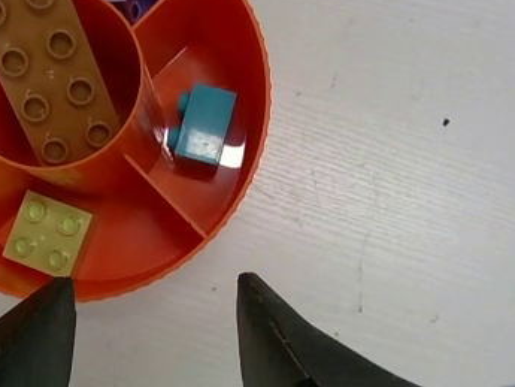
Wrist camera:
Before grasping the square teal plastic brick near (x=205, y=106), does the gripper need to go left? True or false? False
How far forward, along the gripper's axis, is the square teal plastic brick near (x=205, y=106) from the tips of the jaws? I'd say 10.9 centimetres.
